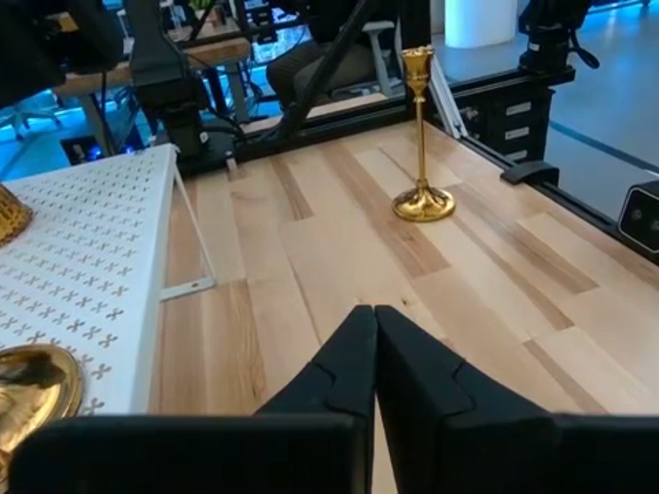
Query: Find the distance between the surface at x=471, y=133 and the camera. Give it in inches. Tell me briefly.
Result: Roughly 31.9 in from the viewpoint.
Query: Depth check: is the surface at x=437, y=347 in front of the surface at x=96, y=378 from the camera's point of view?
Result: yes
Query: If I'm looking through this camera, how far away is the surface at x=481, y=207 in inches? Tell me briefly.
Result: About 19.6 in.
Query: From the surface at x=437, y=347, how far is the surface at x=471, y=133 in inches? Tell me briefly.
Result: Looks like 31.6 in.
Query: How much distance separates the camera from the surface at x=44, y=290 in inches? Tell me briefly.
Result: The surface at x=44, y=290 sits about 8.8 in away.
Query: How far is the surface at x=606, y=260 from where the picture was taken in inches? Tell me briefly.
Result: The surface at x=606, y=260 sits about 15.2 in away.
